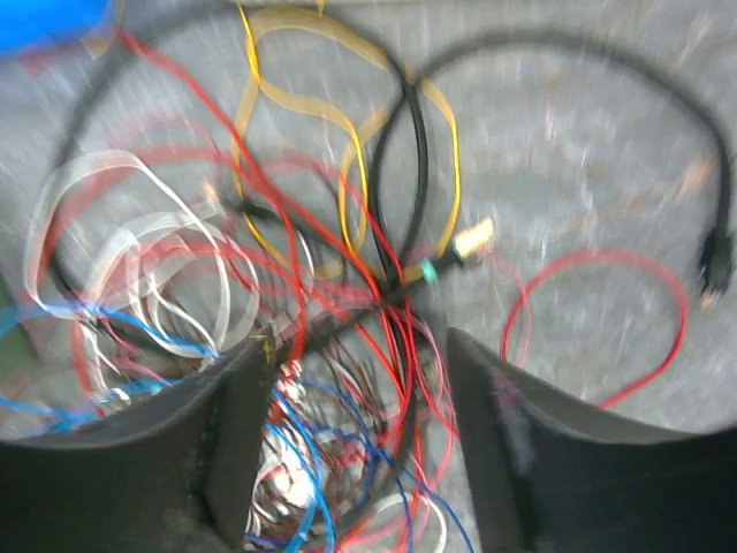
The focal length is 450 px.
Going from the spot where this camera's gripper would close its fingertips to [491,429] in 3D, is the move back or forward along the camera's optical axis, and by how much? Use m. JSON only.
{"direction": "back", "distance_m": 0.048}

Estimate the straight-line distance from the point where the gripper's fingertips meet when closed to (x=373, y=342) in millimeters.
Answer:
114

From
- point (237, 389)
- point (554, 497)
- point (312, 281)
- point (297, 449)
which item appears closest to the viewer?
point (554, 497)

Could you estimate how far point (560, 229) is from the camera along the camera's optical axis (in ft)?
0.852

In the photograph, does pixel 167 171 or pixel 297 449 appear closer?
pixel 297 449

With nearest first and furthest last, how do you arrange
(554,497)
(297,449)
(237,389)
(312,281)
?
1. (554,497)
2. (237,389)
3. (297,449)
4. (312,281)

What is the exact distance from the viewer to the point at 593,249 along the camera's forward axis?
25.5 cm

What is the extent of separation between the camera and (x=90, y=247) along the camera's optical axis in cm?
30.3

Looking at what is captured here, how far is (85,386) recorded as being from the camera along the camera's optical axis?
0.936 feet

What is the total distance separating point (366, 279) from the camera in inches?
10.17

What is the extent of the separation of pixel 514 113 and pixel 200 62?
0.214 m

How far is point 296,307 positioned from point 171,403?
0.598ft

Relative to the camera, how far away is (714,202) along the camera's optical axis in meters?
0.249

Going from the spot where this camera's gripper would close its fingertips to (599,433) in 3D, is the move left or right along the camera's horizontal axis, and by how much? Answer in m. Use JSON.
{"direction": "right", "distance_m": 0.037}

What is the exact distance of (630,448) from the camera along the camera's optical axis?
1.92 inches

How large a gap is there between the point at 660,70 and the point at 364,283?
21.5 cm

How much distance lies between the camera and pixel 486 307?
0.851ft

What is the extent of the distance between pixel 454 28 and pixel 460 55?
20mm

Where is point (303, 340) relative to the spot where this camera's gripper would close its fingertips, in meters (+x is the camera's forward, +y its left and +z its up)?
(0.095, 0.032, -0.013)

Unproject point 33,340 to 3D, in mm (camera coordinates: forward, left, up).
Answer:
(297, 222, -42)

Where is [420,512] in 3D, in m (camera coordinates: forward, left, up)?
(0.246, -0.030, -0.129)

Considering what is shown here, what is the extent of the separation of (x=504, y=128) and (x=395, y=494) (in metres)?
0.223

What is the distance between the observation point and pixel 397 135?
0.925ft

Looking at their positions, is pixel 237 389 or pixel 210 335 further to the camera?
pixel 210 335

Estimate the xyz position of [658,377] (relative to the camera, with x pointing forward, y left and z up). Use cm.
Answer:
(24.1, -15.8, -5.4)

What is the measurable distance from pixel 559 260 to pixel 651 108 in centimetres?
10.6
